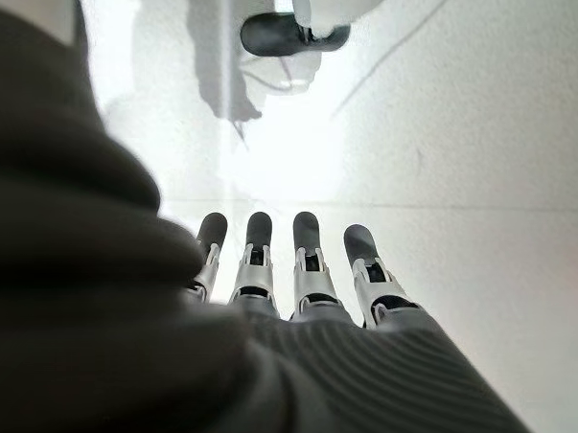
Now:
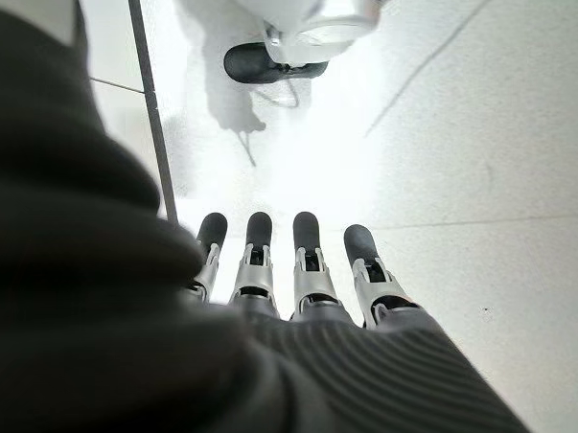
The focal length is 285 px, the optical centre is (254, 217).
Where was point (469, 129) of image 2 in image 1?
[404, 113]
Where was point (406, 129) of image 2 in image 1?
[345, 107]
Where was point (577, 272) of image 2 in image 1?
[491, 263]
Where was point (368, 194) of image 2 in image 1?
[304, 170]
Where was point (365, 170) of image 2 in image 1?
[303, 145]
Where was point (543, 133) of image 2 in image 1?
[473, 125]
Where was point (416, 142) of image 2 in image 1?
[353, 121]
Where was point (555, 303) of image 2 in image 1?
[468, 290]
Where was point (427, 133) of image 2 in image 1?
[365, 113]
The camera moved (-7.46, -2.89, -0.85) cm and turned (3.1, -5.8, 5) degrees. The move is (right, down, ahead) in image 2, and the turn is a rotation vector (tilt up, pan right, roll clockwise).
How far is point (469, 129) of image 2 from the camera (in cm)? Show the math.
Same point in image 1: (404, 113)
Lens distortion: small
Without the rotation = (404, 113) rotated by (-3.1, 5.8, -5) degrees = (430, 110)
Parallax in x = 430 - 469 = -39 px
Pixels from centre = 430 - 254 = 176 px
Depth = (focal length · move right - pixels from centre · move ahead) / parallax = (285 · (-7.46) - 176 · (-0.85)) / (-39) = (-2126.1 - (-149.6)) / (-39) = -1976.5 / (-39) = 50.7 cm
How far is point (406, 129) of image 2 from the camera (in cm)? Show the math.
Same point in image 1: (345, 107)
Lens distortion: small
Without the rotation = (345, 107) rotated by (-3.1, 5.8, -5) degrees = (366, 112)
Parallax in x = 366 - 406 = -40 px
Pixels from centre = 366 - 254 = 112 px
Depth = (focal length · move right - pixels from centre · move ahead) / parallax = (285 · (-7.46) - 112 · (-0.85)) / (-40) = (-2126.1 - (-95.2)) / (-40) = -2030.9 / (-40) = 50.8 cm
